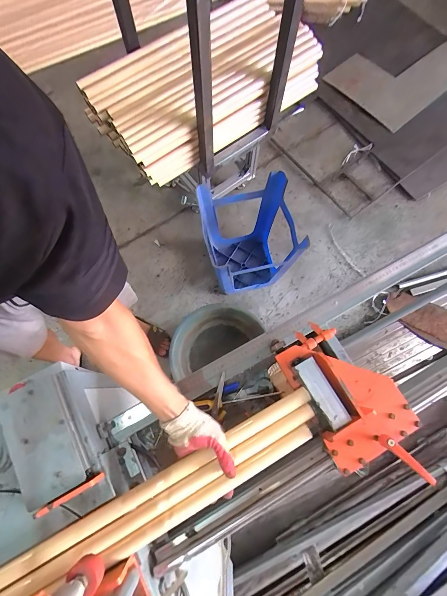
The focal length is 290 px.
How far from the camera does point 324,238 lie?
4.649 feet

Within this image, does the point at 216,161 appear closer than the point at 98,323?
No

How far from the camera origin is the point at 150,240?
146.3 cm

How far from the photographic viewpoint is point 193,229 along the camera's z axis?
142.5 cm

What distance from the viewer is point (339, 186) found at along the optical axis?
62.80 inches

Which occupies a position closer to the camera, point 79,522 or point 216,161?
point 79,522

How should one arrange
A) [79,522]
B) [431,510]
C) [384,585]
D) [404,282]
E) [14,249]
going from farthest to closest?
1. [404,282]
2. [431,510]
3. [384,585]
4. [79,522]
5. [14,249]

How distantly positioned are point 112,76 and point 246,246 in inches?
32.87

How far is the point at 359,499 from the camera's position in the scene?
1.136 meters

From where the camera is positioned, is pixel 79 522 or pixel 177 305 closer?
pixel 79 522

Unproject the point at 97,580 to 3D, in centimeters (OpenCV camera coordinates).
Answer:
(-16.3, 36.6, 37.6)

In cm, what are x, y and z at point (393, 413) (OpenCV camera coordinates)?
(32.7, 22.2, 56.0)

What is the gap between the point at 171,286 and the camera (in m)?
1.378

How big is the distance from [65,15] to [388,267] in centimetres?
137.0

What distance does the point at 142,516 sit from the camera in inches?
19.23

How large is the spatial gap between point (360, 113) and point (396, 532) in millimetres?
2095

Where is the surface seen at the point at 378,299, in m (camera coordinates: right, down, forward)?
(0.757, 0.008, 1.418)

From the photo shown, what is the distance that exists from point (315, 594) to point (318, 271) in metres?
1.228

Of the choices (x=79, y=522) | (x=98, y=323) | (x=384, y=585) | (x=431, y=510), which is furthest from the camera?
(x=431, y=510)

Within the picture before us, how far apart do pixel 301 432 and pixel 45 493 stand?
45.4 cm

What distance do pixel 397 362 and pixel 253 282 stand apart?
735 mm

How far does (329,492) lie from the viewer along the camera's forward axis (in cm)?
116.3

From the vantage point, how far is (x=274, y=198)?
110.1cm
